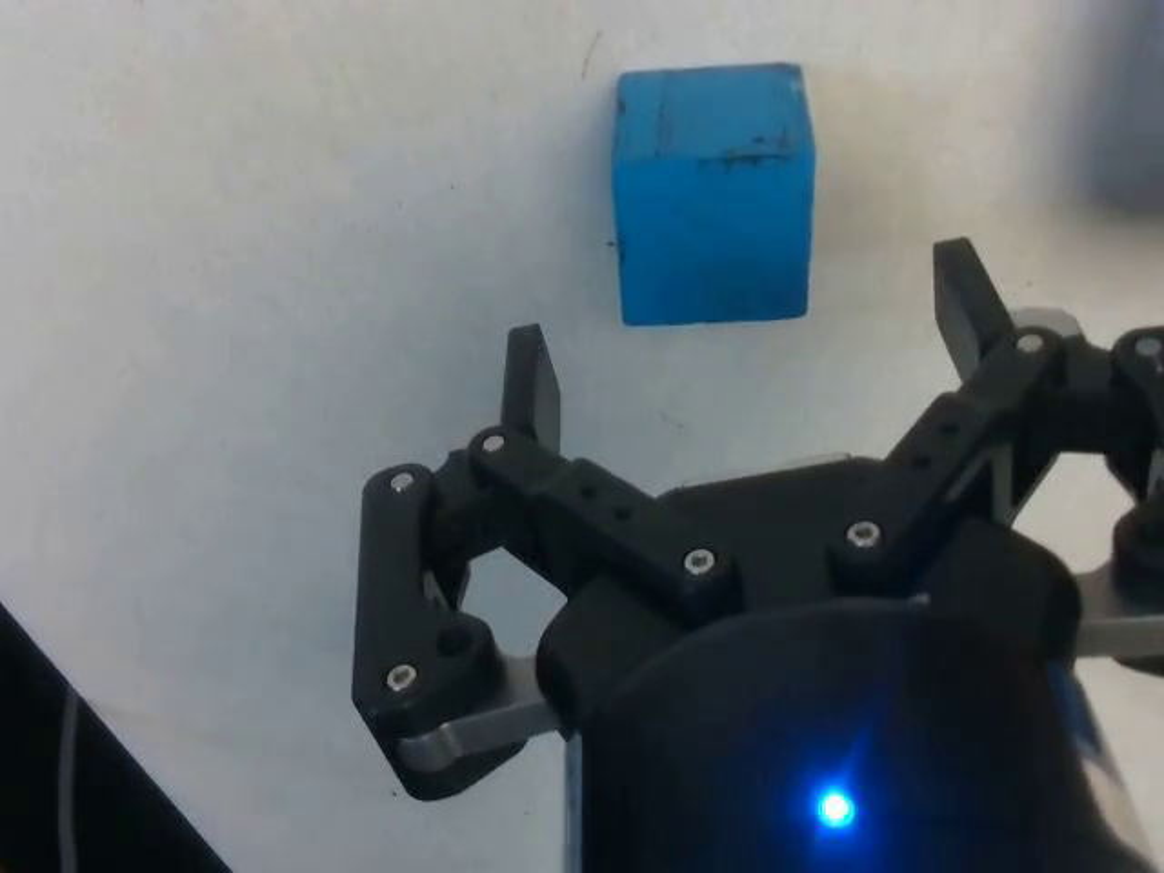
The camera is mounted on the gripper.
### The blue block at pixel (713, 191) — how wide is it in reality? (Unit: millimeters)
49 millimeters

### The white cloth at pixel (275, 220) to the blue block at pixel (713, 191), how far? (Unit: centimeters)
14.6 centimeters

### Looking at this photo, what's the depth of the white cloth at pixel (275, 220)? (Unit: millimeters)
342 millimeters

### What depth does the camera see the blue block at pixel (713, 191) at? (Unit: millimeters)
270 millimeters

